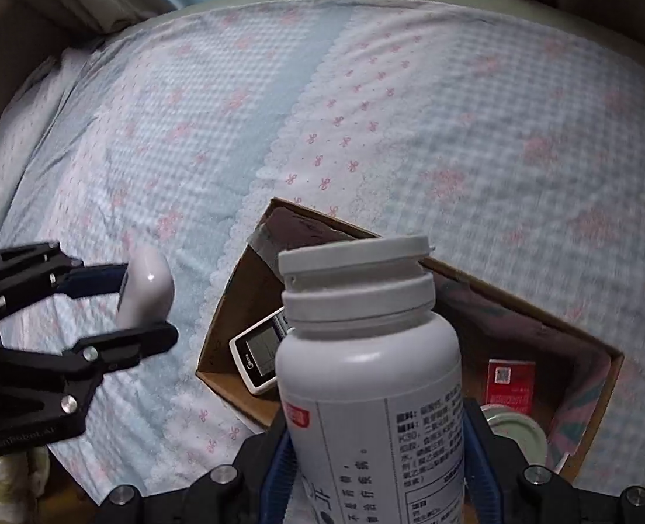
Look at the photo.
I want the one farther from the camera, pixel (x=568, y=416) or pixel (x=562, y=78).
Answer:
Between pixel (x=562, y=78) and pixel (x=568, y=416), the one that lies farther from the camera is pixel (x=562, y=78).
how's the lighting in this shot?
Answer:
fairly dim, with darker corners
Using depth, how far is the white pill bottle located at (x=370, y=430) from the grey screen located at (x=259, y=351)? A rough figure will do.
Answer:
The distance separating the white pill bottle located at (x=370, y=430) and the grey screen located at (x=259, y=351) is roughly 24 centimeters.
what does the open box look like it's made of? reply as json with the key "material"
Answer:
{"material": "cardboard"}
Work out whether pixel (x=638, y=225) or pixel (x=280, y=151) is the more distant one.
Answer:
Of the pair pixel (x=638, y=225) and pixel (x=280, y=151), the one farther out is pixel (x=280, y=151).
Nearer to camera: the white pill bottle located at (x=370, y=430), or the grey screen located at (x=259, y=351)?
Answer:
Measured from the camera, the closer of the white pill bottle located at (x=370, y=430) and the grey screen located at (x=259, y=351) is the white pill bottle.
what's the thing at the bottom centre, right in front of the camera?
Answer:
it's a white bottle with a lid and a printed label.
